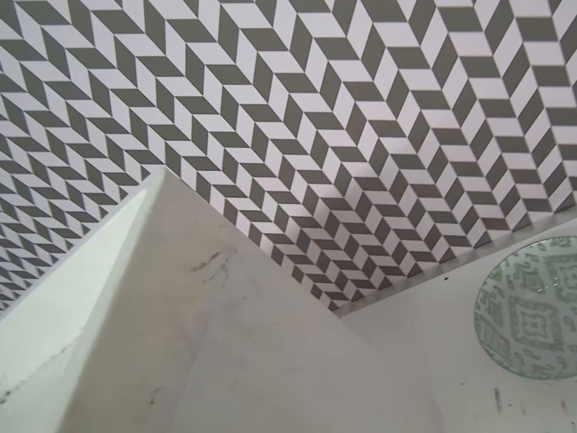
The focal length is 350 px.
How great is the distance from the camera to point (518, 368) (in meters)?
0.23

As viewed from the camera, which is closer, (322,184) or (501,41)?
(501,41)

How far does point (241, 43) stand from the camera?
0.34m

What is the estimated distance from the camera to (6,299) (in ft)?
2.31

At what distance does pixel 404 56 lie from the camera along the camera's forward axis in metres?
0.31

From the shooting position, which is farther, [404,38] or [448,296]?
[448,296]

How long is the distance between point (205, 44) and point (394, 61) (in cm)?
16.9

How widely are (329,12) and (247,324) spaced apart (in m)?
0.25

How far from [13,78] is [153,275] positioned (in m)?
0.36

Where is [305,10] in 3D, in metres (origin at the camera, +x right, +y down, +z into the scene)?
(0.018, -0.158, 0.313)

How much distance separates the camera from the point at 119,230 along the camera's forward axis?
210 millimetres

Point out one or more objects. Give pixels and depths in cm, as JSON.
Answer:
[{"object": "green-patterned round bowl", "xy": [557, 307], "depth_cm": 25.3}]

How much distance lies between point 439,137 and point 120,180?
36.9cm

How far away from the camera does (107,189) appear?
48.5cm

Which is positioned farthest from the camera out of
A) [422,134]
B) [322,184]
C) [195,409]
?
[322,184]

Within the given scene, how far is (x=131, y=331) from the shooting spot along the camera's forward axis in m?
0.13

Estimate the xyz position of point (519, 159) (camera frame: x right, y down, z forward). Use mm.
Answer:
(239, -56, 331)

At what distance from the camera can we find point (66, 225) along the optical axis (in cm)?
54.1
